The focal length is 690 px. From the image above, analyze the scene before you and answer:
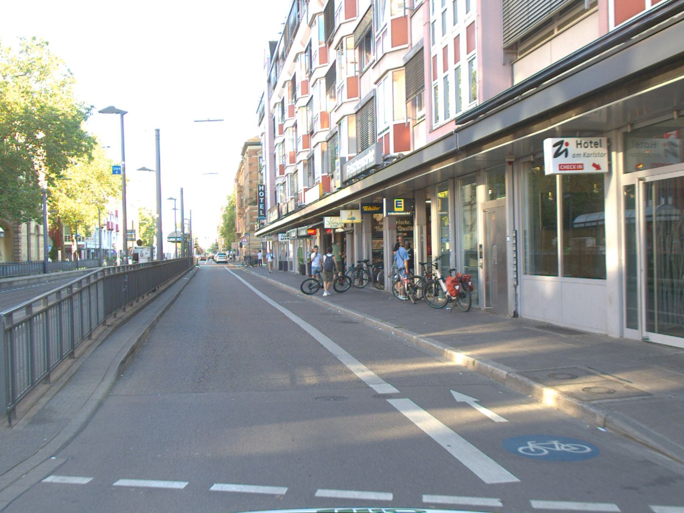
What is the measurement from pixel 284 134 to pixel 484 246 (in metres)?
39.9

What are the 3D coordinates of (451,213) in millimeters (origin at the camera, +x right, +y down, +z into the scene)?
(2674, -986, 16844)

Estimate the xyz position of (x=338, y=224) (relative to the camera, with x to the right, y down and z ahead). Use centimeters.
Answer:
(-14, -135, 3012)

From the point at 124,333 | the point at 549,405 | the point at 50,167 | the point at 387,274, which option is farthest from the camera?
the point at 50,167

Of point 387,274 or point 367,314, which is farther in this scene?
point 387,274

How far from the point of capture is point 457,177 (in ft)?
54.9

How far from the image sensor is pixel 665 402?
257 inches

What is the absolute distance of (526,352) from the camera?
959cm

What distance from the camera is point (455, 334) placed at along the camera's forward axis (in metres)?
11.9

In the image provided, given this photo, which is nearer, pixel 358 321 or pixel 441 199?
pixel 358 321

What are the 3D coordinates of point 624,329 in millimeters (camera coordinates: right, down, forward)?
(4172, 1030, 10232)

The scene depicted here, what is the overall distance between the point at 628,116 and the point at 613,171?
2.87 ft

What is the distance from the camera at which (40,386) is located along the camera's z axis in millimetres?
7209

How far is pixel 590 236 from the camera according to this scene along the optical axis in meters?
13.8

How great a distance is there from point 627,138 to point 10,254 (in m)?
77.6

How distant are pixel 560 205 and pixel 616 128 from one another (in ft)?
13.1

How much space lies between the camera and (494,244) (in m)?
14.7

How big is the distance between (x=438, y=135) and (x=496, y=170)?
1654mm

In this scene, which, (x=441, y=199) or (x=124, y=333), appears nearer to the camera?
(x=124, y=333)

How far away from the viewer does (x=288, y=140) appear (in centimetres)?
4736

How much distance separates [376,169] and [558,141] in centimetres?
940

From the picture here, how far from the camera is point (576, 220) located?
1365cm

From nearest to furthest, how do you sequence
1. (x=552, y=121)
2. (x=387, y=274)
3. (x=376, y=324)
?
1. (x=552, y=121)
2. (x=376, y=324)
3. (x=387, y=274)
